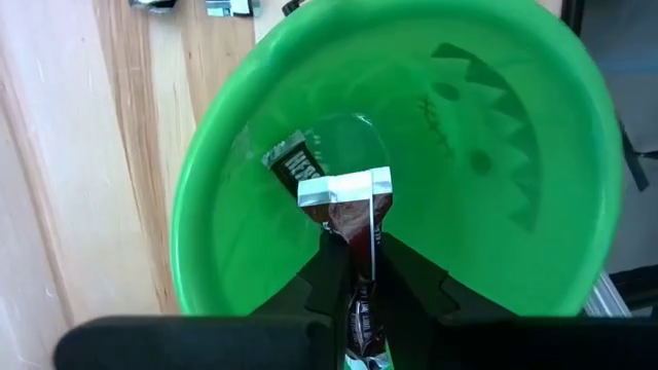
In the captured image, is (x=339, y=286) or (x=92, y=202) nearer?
(x=339, y=286)

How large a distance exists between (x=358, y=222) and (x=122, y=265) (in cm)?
19.9

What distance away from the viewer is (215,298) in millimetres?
106

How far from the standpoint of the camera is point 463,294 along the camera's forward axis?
0.214 ft

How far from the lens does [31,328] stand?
0.22 metres

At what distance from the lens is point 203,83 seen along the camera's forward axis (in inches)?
8.10

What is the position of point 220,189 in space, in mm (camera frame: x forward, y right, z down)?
(101, -34, 0)

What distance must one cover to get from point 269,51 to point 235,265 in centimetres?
7.5

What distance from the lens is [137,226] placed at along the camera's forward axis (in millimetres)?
217

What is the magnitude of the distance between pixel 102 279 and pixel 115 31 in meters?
0.16

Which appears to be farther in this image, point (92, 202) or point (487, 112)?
point (92, 202)

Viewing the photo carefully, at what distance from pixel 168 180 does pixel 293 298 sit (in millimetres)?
182

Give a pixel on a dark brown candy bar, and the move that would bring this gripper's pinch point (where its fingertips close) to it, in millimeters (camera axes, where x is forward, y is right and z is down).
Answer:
[359, 228], offset (-15, -2, -8)

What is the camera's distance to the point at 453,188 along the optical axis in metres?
0.20

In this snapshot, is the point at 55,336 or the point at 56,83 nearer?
the point at 56,83

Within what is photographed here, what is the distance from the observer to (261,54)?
0.274 ft

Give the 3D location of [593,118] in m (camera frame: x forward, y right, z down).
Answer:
(0.120, 0.095, -0.025)

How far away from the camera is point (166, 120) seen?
0.675 ft
